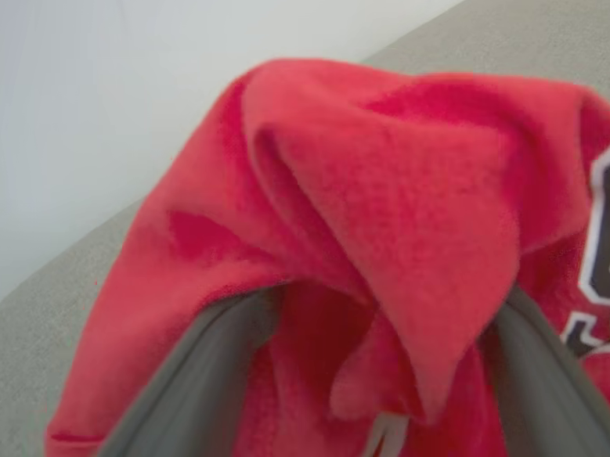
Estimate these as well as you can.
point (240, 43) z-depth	36.8 centimetres.
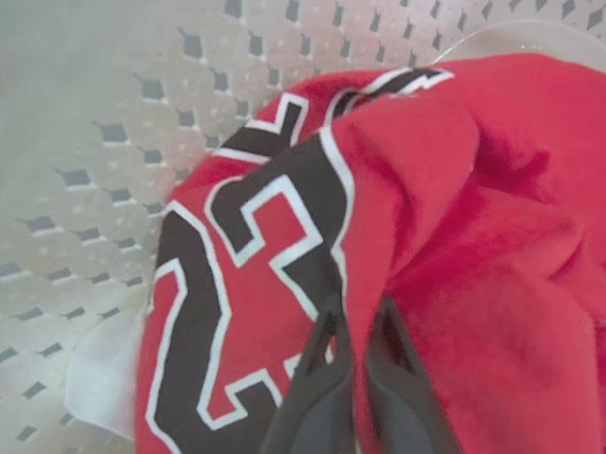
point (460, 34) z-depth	16.0 centimetres.
